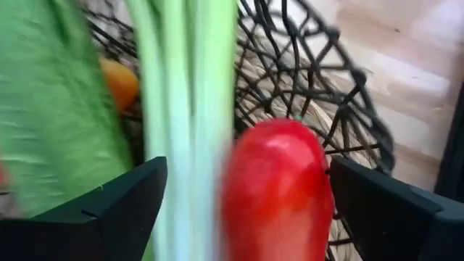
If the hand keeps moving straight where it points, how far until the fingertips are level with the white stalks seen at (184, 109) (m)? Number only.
0.02
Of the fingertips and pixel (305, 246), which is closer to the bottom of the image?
pixel (305, 246)
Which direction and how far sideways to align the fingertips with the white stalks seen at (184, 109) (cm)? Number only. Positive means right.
-4
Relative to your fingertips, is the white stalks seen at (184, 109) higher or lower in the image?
higher
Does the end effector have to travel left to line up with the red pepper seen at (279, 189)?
nope
